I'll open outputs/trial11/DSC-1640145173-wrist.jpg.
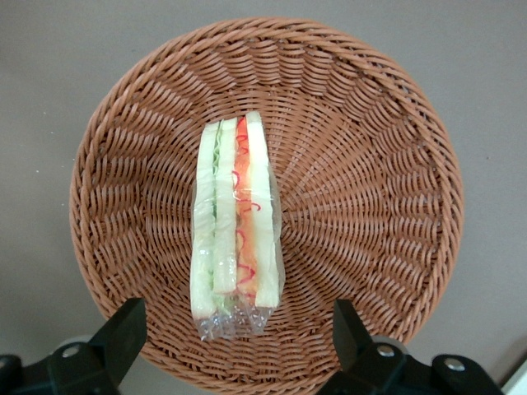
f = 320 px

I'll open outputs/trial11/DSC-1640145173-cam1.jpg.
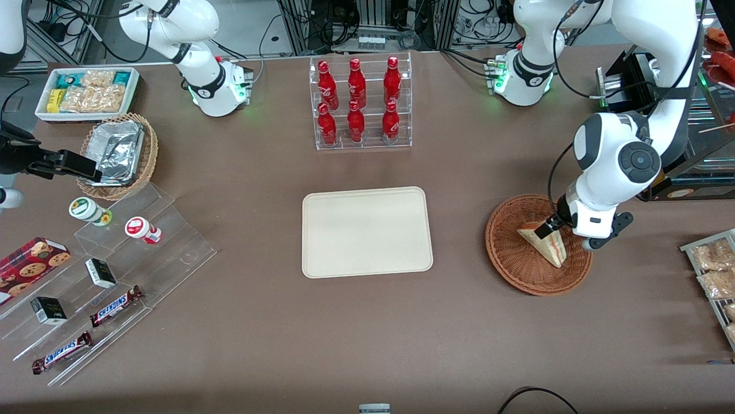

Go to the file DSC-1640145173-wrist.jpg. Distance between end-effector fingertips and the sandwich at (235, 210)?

around 5.8 centimetres

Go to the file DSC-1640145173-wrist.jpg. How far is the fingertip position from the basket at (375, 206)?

around 16.2 centimetres

